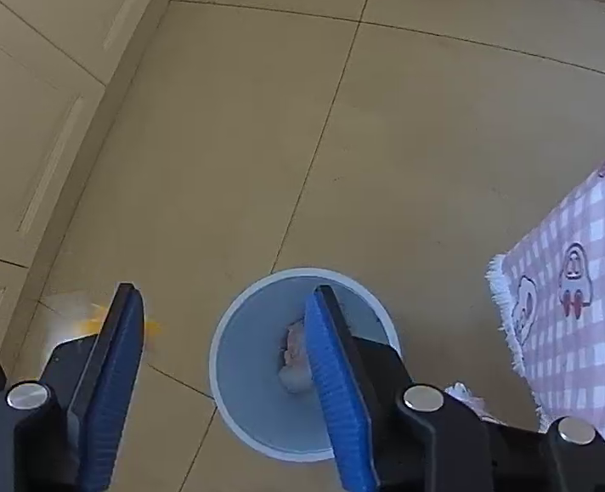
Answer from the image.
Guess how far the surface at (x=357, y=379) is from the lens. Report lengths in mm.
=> 93 mm
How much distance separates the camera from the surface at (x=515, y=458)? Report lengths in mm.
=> 77 mm
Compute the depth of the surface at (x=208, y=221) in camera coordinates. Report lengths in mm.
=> 994 mm
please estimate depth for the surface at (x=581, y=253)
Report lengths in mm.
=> 294 mm
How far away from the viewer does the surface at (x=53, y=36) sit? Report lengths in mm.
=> 839 mm
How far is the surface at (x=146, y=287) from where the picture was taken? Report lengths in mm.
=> 1003 mm
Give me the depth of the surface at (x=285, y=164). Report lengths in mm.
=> 977 mm
